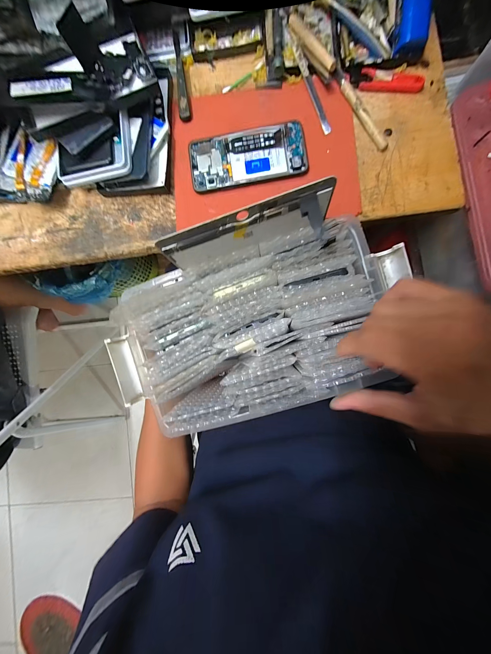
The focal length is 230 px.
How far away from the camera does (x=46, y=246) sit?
1.135 feet

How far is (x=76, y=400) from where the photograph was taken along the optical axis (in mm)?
1132

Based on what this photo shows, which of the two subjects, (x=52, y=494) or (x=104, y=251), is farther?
(x=52, y=494)

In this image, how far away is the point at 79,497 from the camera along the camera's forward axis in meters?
1.070

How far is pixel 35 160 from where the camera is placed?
32.2cm

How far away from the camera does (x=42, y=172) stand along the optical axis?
323 millimetres

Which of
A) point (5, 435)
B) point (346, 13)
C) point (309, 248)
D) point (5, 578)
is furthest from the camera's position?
point (5, 578)

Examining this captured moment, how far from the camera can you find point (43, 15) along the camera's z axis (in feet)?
0.900

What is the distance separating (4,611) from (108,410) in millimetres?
822

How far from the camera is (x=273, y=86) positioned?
32.7 centimetres

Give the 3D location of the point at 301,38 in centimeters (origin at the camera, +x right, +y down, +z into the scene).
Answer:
(7.5, -38.8, 31.2)

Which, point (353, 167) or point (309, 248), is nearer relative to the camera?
point (309, 248)

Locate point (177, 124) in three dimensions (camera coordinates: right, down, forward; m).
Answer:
(-0.097, -0.290, 0.332)

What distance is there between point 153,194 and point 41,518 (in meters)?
1.462

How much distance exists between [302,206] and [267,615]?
0.314m

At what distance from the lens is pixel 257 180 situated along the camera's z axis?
12.57 inches

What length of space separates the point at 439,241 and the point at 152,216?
0.486 metres

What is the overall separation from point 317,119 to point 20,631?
189.1cm

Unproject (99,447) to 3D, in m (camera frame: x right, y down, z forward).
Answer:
(-0.671, 0.556, 1.071)

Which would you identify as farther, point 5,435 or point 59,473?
point 59,473

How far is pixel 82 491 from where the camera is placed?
3.523 ft

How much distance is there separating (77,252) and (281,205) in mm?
309

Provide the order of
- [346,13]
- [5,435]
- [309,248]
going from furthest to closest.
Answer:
[5,435], [346,13], [309,248]
